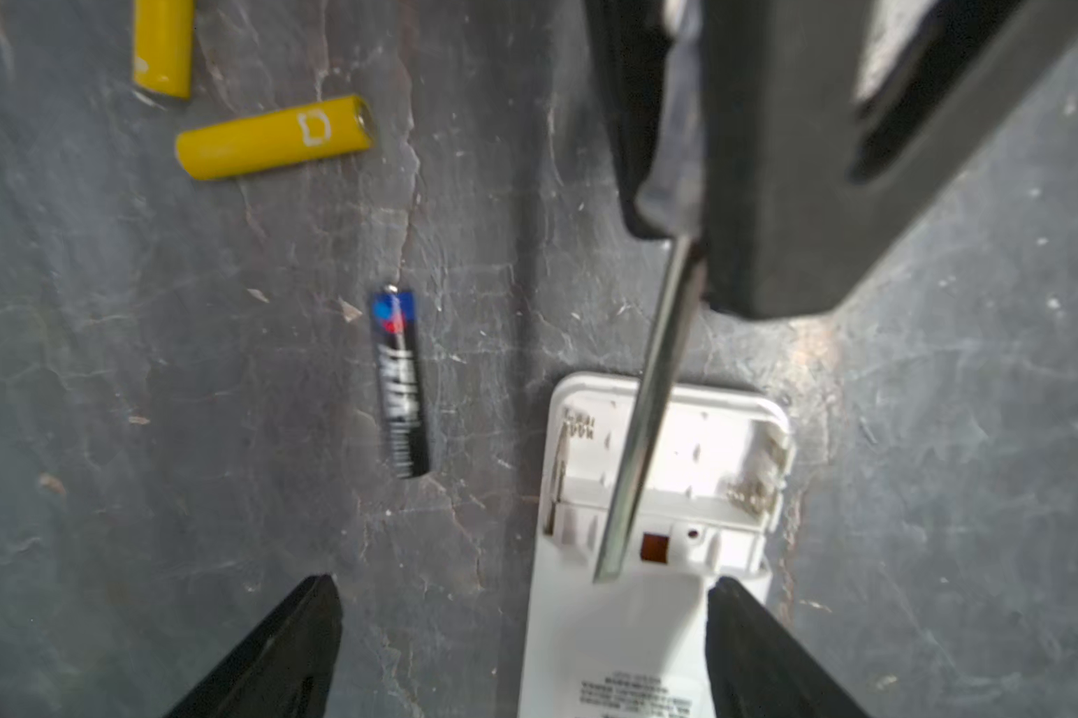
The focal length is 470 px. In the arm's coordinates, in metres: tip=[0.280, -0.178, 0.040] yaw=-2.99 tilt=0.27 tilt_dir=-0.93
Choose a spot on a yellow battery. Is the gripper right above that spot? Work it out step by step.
Yellow battery: at (273, 137)
Spot straight below the gripper: (528, 513)
Error right in the picture ≈ -0.054 m
Error up in the picture ≈ 0.088 m
Picture right, in the arm's axes = (cos(yaw), sin(yaw)) = (cos(-2.99), sin(-2.99)) = (-0.989, -0.151)
Picture up, in the arm's axes = (-sin(yaw), cos(yaw)) = (0.151, -0.989)
Move = error right × picture right + error up × picture up = -0.054 × (-0.989, -0.151) + 0.088 × (0.151, -0.989) = (0.067, -0.079) m
New position = tip + move = (0.280, -0.178) + (0.067, -0.079) = (0.347, -0.257) m
Length of the move = √(0.067² + (-0.079)²) = 0.104 m
Lined up (within 0.02 m)? 0.104 ≥ 0.02, so no
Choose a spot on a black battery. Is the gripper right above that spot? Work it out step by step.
Black battery: at (401, 383)
Spot straight below the gripper: (528, 513)
Error right in the picture ≈ -0.033 m
Error up in the picture ≈ 0.034 m
Picture right, in the arm's axes = (cos(yaw), sin(yaw)) = (cos(-2.99), sin(-2.99)) = (-0.989, -0.151)
Picture up, in the arm's axes = (-sin(yaw), cos(yaw)) = (0.151, -0.989)
Move = error right × picture right + error up × picture up = -0.033 × (-0.989, -0.151) + 0.034 × (0.151, -0.989) = (0.038, -0.029) m
New position = tip + move = (0.280, -0.178) + (0.038, -0.029) = (0.318, -0.207) m
Length of the move = √(0.038² + (-0.029)²) = 0.048 m
Lined up (within 0.02 m)? 0.048 ≥ 0.02, so no
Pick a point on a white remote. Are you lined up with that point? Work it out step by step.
White remote: at (629, 659)
Spot straight below the gripper: (528, 513)
Error right in the picture ≈ 0.026 m
Error up in the picture ≈ -0.023 m
Picture right, in the arm's axes = (cos(yaw), sin(yaw)) = (cos(-2.99), sin(-2.99)) = (-0.989, -0.151)
Picture up, in the arm's axes = (-sin(yaw), cos(yaw)) = (0.151, -0.989)
Move = error right × picture right + error up × picture up = 0.026 × (-0.989, -0.151) + (-0.023) × (0.151, -0.989) = (-0.029, 0.019) m
New position = tip + move = (0.280, -0.178) + (-0.029, 0.019) = (0.251, -0.159) m
Length of the move = √((-0.029)² + 0.019²) = 0.035 m
Lined up (within 0.02 m)? 0.035 ≥ 0.02, so no
